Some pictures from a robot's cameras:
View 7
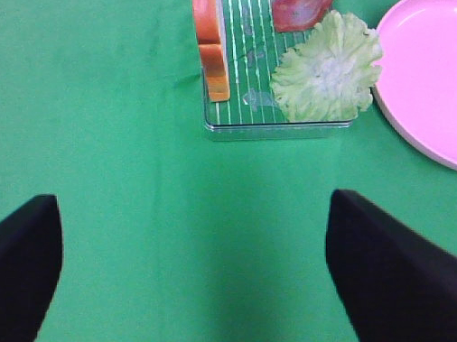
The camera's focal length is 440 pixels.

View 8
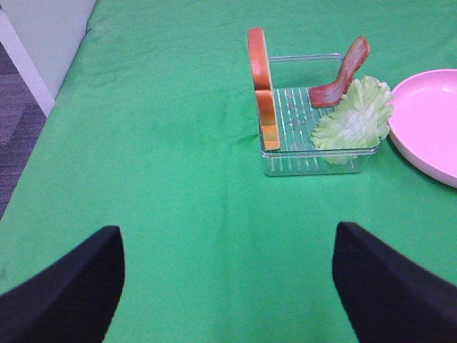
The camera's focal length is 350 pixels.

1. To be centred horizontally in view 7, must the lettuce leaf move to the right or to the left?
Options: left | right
left
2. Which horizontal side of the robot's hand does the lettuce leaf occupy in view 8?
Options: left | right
right
